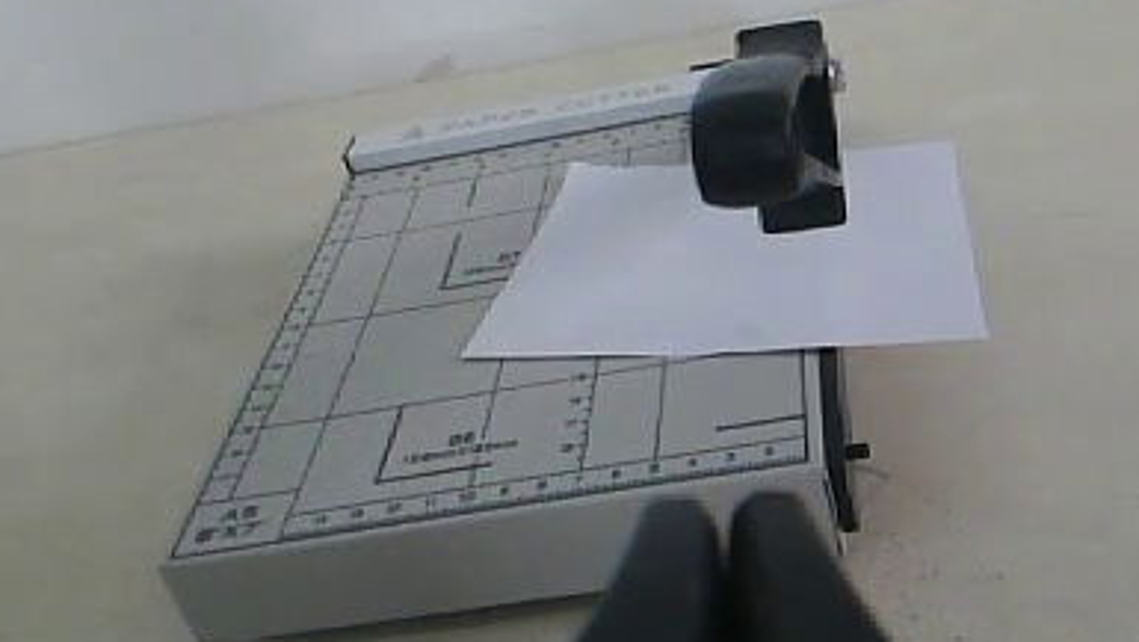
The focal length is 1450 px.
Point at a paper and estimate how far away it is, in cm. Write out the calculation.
Pixel: (637, 270)
Opposite edges: (517, 266), (968, 240)
Size in the image = sqrt((968 - 517)**2 + (266 - 240)**2) = 452 px
True size ~ 14.6 cm
Distance = focal length * true size / size in the image = 1450 * 14.6 / 452 = 46.8 cm
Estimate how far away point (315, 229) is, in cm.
61.3
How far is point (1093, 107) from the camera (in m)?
0.557
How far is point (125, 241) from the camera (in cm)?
64.0
